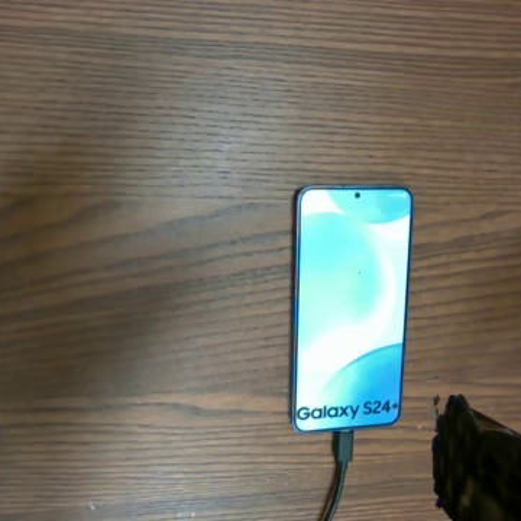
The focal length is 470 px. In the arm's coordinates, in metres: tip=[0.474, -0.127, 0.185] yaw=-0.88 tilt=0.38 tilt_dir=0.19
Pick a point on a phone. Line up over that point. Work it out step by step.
Phone: at (352, 262)
Going straight down, the gripper lands at: (157, 279)
Error right in the image ≈ 0.119 m
Error up in the image ≈ 0.009 m
Image right, in the arm's axes = (cos(yaw), sin(yaw)) = (cos(-0.88), sin(-0.88)) = (0.637, -0.771)
Image up, in the arm's axes = (-sin(yaw), cos(yaw)) = (0.771, 0.637)
Move = error right × image right + error up × image up = 0.119 × (0.637, -0.771) + 0.009 × (0.771, 0.637) = (0.083, -0.086) m
Target = tip + move = (0.474, -0.127) + (0.083, -0.086) = (0.557, -0.213) m
Length of the move = √(0.083² + (-0.086)²) = 0.120 m
Lined up before moving (within 0.02 m)? 0.120 ≥ 0.02, so no
